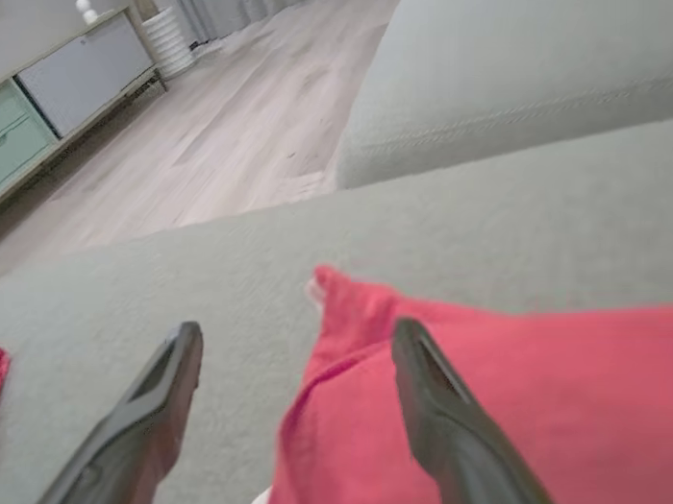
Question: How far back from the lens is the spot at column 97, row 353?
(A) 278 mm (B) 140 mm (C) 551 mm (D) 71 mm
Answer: A

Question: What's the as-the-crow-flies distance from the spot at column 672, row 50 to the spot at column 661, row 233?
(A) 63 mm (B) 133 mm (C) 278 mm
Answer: C

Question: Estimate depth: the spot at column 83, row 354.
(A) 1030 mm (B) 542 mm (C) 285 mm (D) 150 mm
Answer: C

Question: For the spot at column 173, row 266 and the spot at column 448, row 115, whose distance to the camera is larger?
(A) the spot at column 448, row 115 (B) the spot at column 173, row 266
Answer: A

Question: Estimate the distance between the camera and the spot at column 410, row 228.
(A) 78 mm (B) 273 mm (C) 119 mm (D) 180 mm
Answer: B

